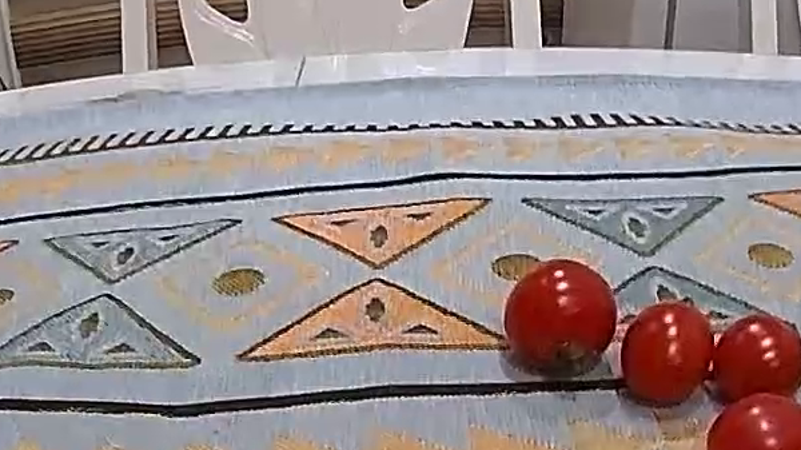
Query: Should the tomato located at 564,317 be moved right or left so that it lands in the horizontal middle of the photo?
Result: Left
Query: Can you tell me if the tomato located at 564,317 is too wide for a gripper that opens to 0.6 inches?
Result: Yes
